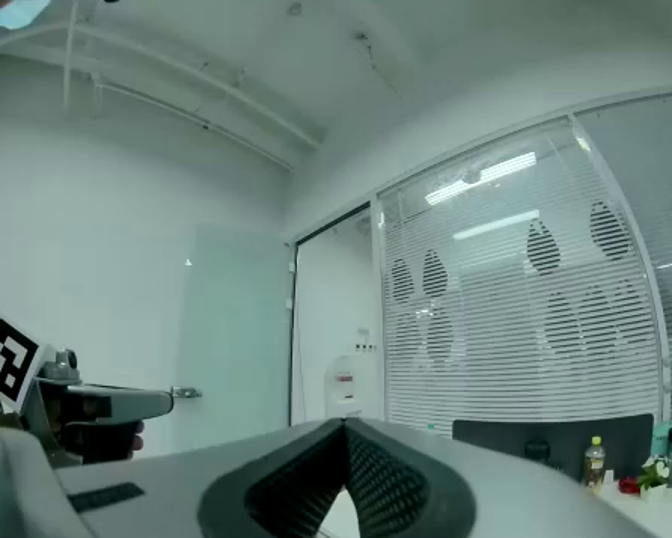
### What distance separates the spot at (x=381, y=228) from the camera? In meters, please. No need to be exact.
about 1.4 m

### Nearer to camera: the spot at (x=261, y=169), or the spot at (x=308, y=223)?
the spot at (x=308, y=223)

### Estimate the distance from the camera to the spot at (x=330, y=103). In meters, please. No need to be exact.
about 2.0 m

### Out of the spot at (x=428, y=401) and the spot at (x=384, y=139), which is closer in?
the spot at (x=428, y=401)

